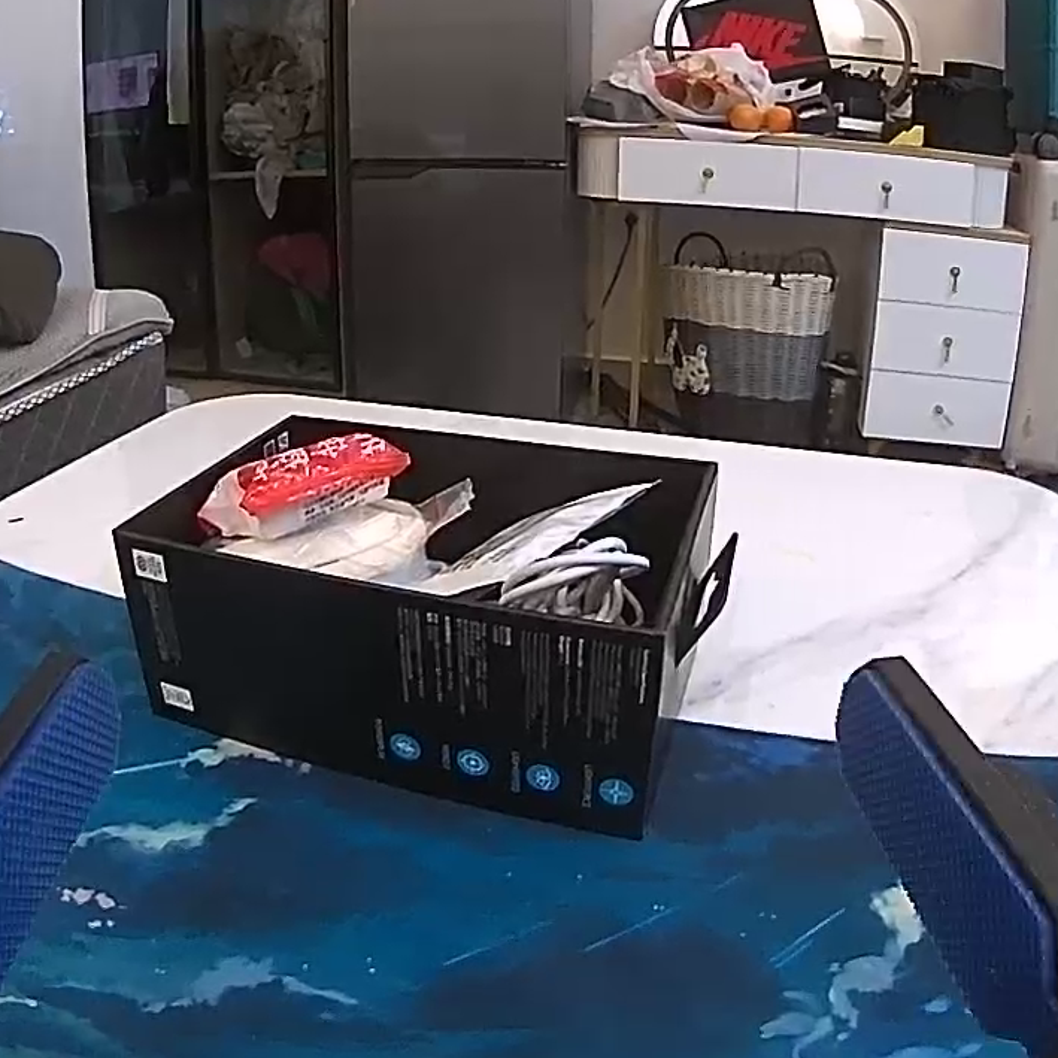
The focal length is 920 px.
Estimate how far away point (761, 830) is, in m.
0.274
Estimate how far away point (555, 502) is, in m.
0.396
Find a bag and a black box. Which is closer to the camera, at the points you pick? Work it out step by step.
Bag: pixel (746, 336), depth ≈ 234.3 cm
Black box: pixel (490, 706), depth ≈ 27.6 cm
Depths: 27.6 < 234.3
Closer to the camera: black box
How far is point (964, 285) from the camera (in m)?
2.000
